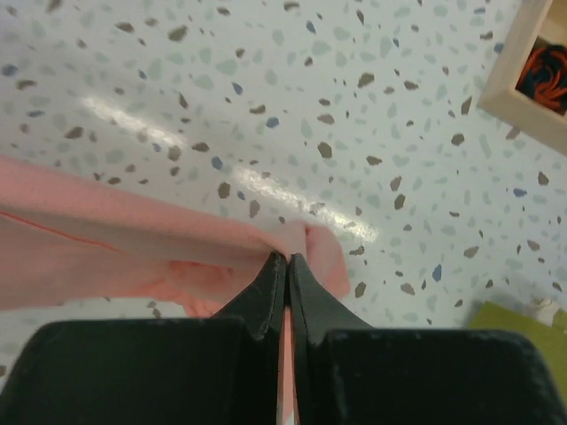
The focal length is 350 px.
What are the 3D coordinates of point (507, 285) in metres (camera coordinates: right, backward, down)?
(0.283, -0.451, 0.088)

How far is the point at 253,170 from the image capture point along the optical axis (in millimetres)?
411

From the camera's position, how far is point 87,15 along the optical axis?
0.39 m

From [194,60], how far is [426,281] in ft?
1.27

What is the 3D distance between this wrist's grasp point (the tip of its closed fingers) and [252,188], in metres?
0.27

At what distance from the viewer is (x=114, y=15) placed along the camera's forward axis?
39.2cm

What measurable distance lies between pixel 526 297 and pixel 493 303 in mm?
80

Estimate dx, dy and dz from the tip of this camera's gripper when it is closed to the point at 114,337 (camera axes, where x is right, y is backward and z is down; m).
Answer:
(-0.015, 0.117, -0.007)

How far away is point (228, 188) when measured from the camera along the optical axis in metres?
0.41

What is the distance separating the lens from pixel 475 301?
1.461ft

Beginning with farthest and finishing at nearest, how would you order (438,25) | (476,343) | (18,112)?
(438,25), (18,112), (476,343)

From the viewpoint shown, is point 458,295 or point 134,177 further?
point 458,295

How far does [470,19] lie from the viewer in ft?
1.46

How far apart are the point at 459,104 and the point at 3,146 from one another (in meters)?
0.54

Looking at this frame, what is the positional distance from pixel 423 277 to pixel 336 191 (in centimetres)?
15.6

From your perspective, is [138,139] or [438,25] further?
[438,25]

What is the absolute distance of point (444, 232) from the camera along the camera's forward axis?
44.0cm

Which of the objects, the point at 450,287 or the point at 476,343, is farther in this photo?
the point at 450,287

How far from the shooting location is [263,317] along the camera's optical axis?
7.9 cm

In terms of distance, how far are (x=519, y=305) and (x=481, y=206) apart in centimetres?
14.1

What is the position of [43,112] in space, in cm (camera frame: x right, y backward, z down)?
(-27.4, -38.3, -11.8)

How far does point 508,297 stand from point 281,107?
1.250 ft

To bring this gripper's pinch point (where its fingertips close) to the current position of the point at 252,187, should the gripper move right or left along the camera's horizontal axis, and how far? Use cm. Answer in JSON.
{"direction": "left", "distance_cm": 4.3}

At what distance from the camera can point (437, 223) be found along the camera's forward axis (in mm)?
439

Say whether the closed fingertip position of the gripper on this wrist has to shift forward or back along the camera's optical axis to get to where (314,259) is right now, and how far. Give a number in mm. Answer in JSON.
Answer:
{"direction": "forward", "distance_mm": 252}

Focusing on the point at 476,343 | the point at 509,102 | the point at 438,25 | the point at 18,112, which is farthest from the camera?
the point at 438,25

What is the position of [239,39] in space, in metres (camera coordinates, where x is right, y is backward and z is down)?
(-0.060, -0.409, -0.211)
